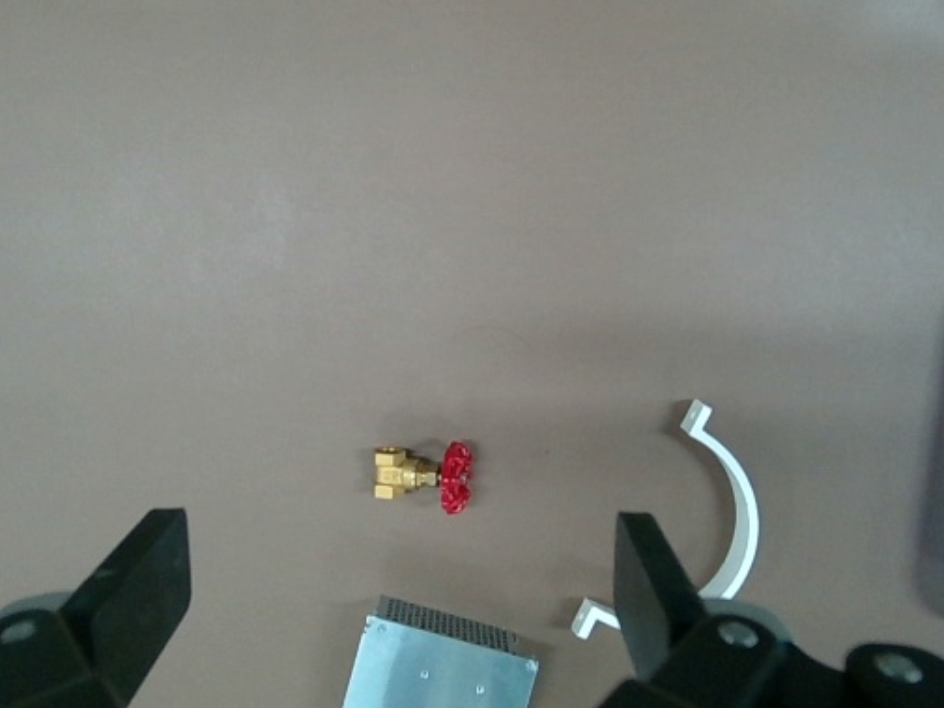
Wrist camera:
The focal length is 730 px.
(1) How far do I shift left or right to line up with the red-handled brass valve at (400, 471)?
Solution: Just about 2.5 cm left.
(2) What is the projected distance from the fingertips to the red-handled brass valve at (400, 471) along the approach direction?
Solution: The red-handled brass valve at (400, 471): 36.5 cm.
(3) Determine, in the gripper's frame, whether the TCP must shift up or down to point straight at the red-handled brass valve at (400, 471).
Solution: Shift down.
